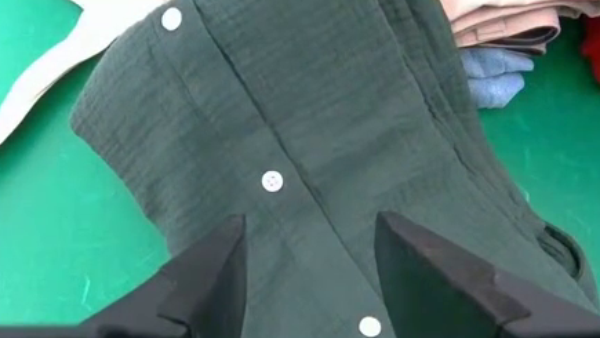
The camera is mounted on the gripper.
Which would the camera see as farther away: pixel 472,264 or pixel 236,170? pixel 236,170
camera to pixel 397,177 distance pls 25.5 centimetres
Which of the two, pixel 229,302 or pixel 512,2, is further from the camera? pixel 512,2
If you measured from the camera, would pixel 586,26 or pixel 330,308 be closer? pixel 330,308
